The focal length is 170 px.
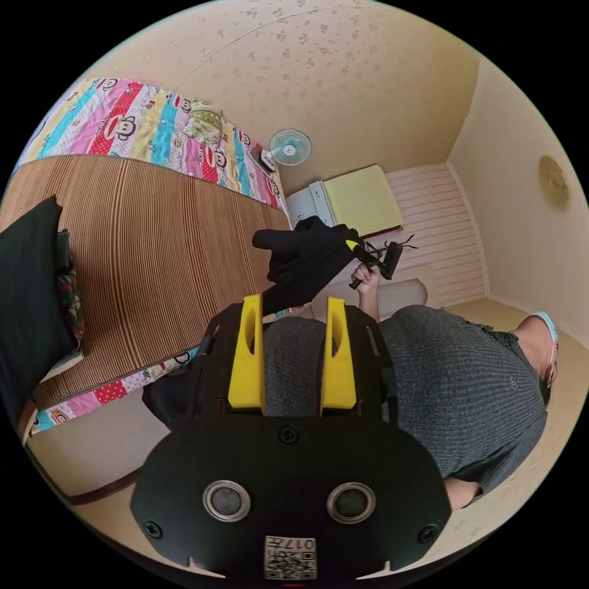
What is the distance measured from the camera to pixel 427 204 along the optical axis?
1798mm

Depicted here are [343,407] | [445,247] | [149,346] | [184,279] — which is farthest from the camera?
[445,247]

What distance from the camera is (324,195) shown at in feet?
6.827

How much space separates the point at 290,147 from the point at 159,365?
1.543 meters

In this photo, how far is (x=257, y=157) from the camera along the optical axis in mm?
1092

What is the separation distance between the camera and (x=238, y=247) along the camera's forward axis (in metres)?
0.814

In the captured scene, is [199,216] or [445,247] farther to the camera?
[445,247]

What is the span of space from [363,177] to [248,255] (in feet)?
6.980

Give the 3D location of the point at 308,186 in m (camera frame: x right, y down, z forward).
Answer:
(0.148, -1.653, 2.171)

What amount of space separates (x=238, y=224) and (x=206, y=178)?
0.300 metres

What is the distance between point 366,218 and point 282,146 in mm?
1455

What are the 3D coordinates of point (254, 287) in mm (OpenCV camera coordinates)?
(-227, -69, 876)

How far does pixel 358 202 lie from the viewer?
2020 millimetres

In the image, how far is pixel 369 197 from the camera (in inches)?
76.74

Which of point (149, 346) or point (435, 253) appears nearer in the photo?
point (149, 346)

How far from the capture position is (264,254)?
1011 millimetres

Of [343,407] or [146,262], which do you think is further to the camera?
[146,262]

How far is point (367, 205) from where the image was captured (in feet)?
6.514

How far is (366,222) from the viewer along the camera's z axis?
2045 millimetres

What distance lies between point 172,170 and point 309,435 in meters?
0.893

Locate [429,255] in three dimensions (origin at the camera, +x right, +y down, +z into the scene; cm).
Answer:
(183.1, -63.1, 195.3)

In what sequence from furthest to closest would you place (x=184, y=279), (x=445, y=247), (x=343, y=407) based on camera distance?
(x=445, y=247)
(x=184, y=279)
(x=343, y=407)

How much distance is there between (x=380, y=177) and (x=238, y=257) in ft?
7.467
